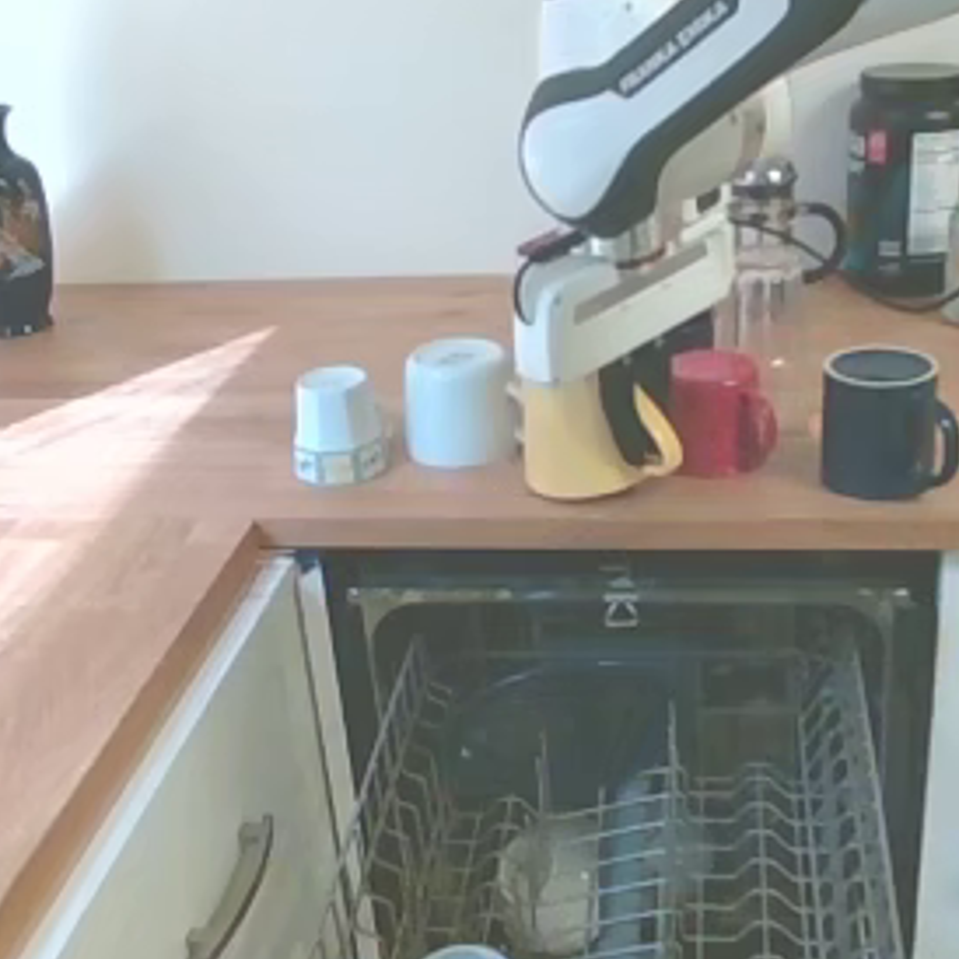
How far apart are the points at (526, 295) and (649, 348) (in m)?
0.130
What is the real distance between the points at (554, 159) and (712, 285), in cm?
27.5
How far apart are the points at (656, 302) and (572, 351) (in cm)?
8.7
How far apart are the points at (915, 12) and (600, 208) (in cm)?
20.4
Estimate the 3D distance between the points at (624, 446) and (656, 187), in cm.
28.9
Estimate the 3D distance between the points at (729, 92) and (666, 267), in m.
0.290
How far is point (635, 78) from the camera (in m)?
0.746
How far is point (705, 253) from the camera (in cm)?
102.0
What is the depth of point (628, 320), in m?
0.981
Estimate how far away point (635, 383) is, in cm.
101.5
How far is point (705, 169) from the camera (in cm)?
82.4
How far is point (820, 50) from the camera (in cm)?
69.2
